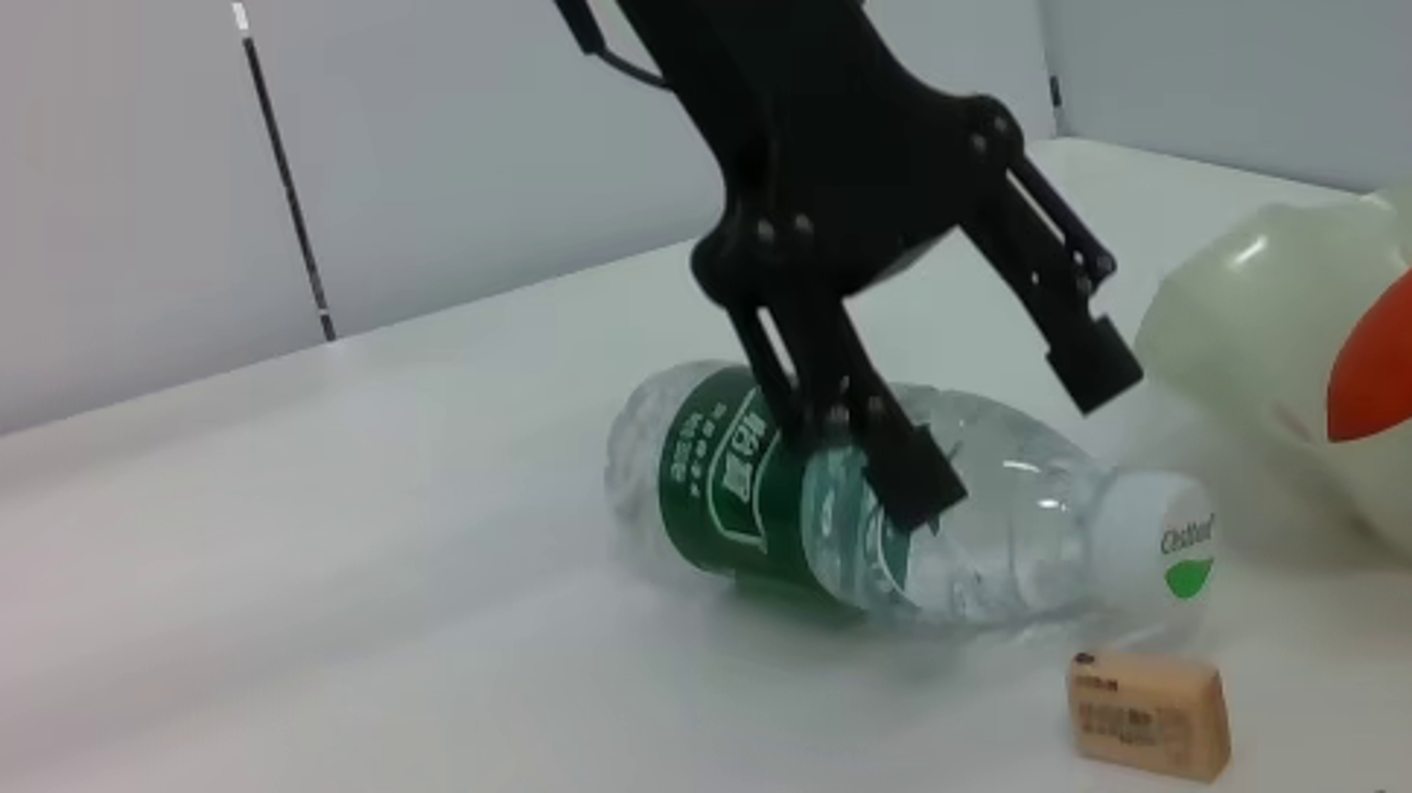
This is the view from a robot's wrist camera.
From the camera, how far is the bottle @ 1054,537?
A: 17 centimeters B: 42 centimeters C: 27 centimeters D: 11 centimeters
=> B
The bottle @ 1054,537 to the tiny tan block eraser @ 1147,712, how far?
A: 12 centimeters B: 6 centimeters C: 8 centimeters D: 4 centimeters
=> B
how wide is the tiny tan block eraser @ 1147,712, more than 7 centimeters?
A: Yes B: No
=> B
